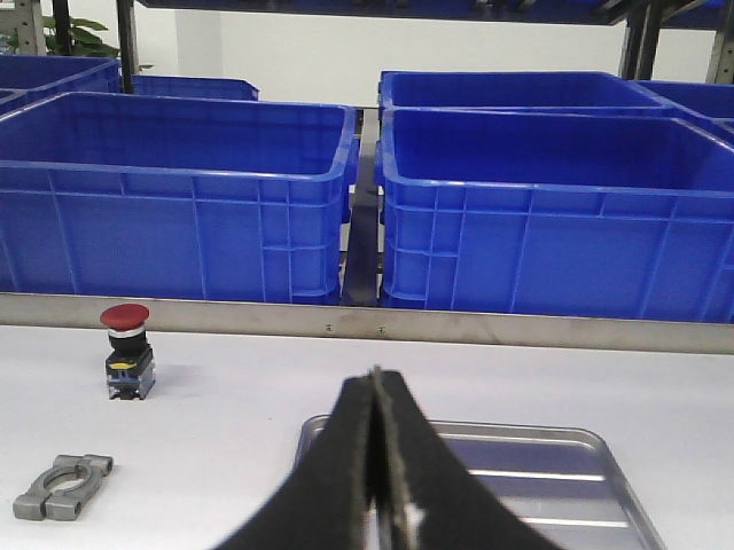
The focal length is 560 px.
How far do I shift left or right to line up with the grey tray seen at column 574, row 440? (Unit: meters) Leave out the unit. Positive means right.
0.159
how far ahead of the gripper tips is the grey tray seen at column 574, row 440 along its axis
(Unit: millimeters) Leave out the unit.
271
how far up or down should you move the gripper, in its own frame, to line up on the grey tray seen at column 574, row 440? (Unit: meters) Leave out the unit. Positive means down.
0.216
